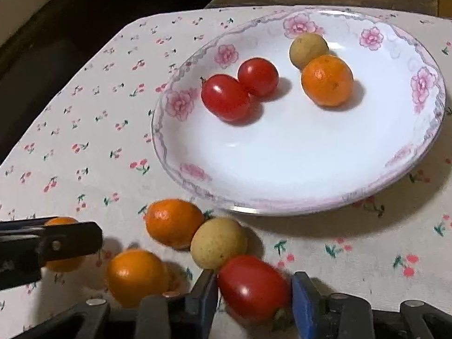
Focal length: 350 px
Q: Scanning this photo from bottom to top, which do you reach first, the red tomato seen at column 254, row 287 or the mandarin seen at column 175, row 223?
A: The red tomato.
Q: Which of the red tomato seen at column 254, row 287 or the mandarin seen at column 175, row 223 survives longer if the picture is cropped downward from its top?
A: The red tomato.
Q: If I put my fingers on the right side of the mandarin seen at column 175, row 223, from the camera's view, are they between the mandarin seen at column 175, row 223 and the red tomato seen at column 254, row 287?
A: Yes.
